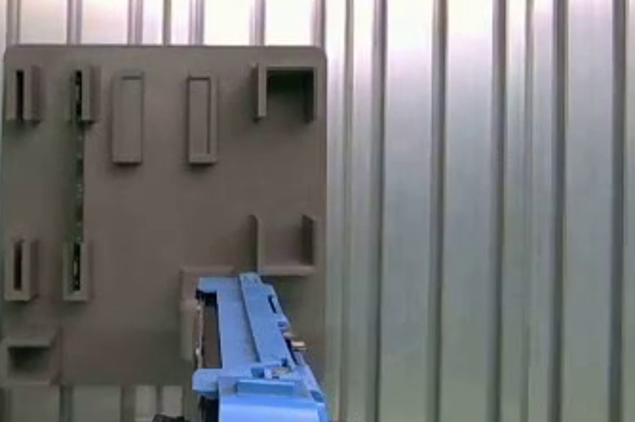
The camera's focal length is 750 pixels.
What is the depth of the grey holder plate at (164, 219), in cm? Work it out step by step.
Physical size ≈ 21.4 cm
Opposite edges: (161, 383), (164, 46)
Size in the image = sqrt((164 - 161)^2 + (383 - 46)^2) = 337 px
Depth = focal length * physical size / size in the image = 750 * 21.4 / 337 = 47.6 cm
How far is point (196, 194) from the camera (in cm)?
47.5
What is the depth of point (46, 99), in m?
0.475
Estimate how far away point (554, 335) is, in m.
0.490
